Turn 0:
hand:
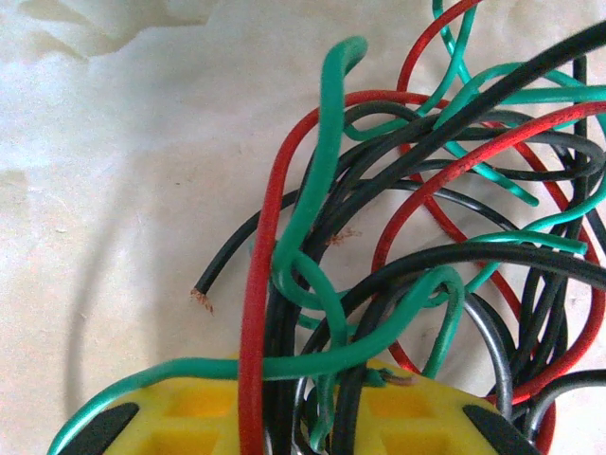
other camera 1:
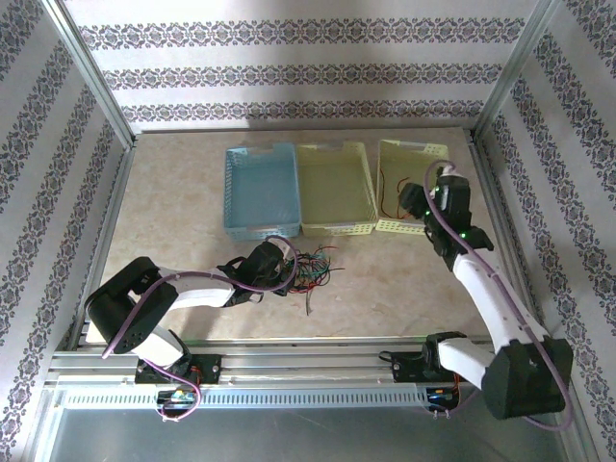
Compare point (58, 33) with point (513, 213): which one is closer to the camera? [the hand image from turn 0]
point (58, 33)
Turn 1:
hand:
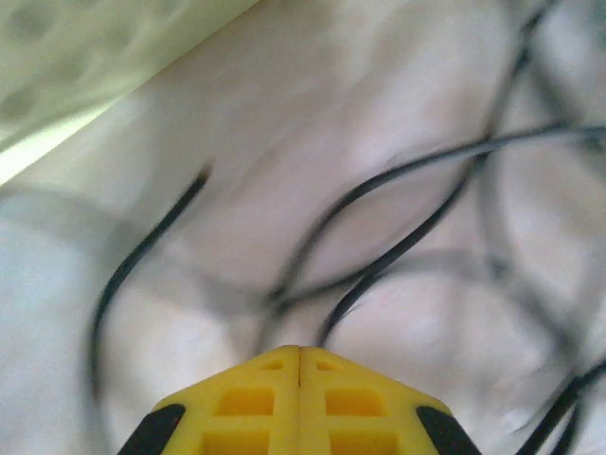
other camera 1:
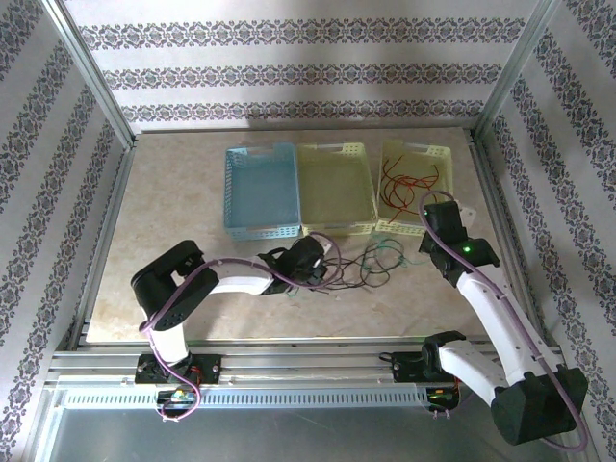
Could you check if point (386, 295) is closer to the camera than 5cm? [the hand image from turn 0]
No.
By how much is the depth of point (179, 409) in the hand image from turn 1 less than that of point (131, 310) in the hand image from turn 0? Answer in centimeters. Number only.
2.7
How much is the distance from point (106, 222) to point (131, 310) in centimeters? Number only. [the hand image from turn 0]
2.3
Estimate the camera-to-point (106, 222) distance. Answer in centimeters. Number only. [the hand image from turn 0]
9.2
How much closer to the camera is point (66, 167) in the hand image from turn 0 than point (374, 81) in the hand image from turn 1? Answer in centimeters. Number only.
2.8
